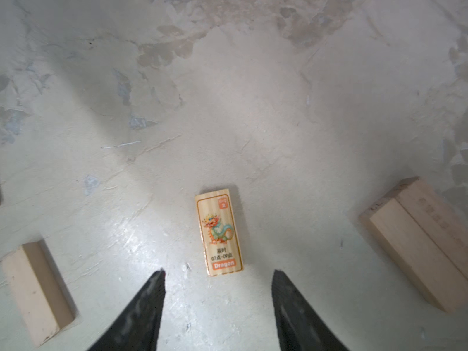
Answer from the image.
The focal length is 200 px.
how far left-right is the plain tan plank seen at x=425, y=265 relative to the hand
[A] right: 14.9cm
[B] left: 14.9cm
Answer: A
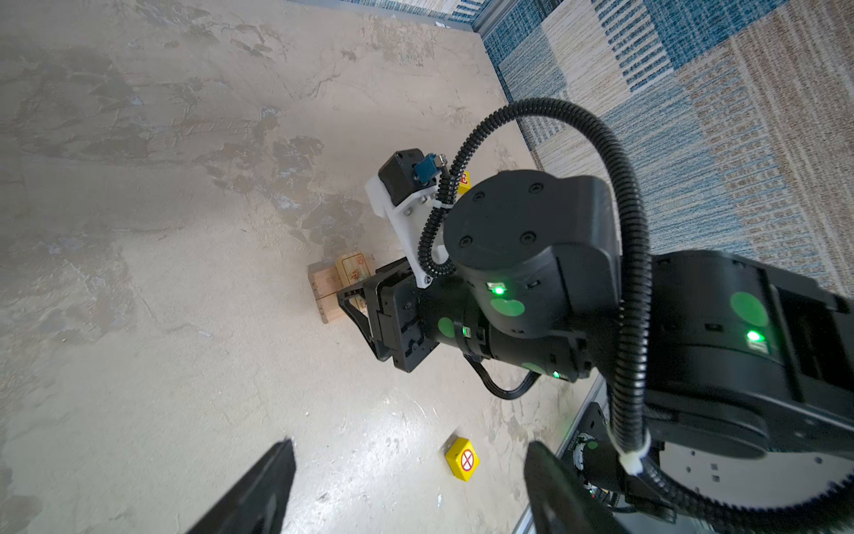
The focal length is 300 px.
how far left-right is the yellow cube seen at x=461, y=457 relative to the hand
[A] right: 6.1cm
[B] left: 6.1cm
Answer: A
